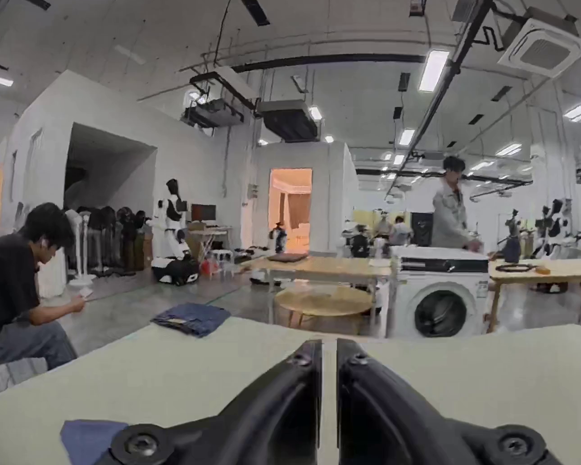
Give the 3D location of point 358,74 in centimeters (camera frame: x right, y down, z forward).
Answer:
(178.9, -446.4, 616.1)

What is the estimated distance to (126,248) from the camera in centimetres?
418.5

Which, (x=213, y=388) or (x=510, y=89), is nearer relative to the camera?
(x=213, y=388)

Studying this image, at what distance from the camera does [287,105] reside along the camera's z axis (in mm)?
5043

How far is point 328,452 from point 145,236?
4.955 metres

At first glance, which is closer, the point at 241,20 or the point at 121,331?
the point at 121,331

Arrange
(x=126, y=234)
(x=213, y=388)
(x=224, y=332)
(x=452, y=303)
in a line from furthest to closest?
(x=126, y=234) > (x=452, y=303) > (x=224, y=332) > (x=213, y=388)

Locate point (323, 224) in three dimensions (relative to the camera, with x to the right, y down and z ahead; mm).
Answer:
(838, -201, 6483)

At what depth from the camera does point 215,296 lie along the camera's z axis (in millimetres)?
3216

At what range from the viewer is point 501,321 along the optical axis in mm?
2122

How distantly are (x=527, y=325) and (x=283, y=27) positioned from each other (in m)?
6.774

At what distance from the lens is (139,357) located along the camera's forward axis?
68.6cm

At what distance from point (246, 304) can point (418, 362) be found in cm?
246.4

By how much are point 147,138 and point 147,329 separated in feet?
15.068

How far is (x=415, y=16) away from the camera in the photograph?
3.500m

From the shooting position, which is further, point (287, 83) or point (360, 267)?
point (287, 83)

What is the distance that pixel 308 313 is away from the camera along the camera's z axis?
1625 mm

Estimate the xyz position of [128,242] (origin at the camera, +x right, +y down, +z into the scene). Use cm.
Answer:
(-298.7, 19.1, 415.6)

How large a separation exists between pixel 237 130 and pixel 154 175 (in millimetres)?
2592

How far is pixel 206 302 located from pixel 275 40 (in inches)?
225.26

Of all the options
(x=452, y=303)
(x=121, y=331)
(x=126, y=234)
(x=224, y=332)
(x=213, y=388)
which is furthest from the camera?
(x=126, y=234)

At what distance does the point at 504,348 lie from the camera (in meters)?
0.675

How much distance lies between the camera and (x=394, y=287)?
1.458 meters
